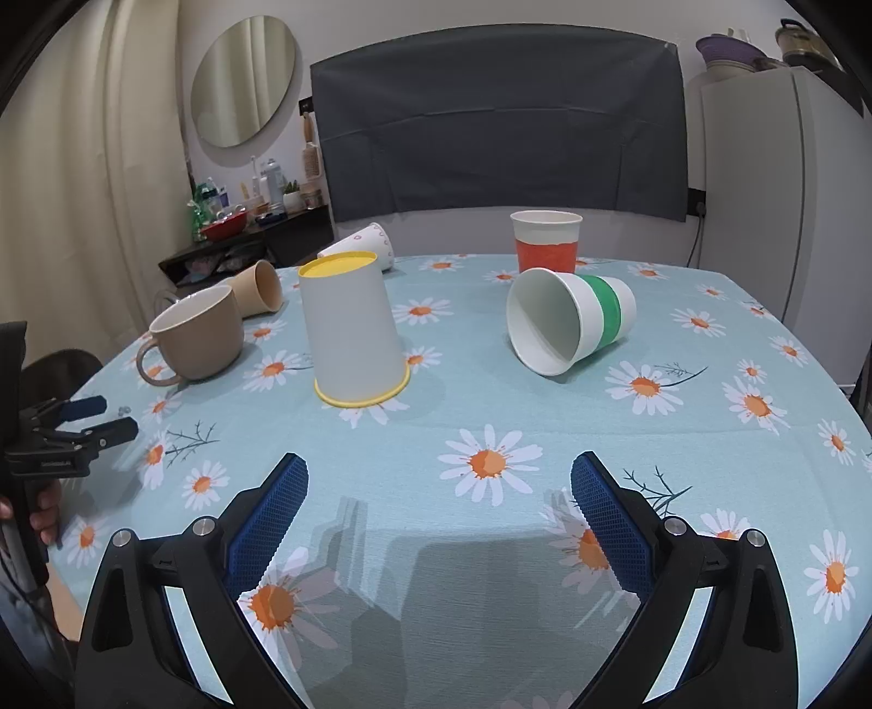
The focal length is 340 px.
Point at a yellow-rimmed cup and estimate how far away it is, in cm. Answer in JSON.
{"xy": [355, 333], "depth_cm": 20.5}
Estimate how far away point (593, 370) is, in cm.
23.1
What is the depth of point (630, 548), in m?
0.07
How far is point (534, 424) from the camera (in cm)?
19.5
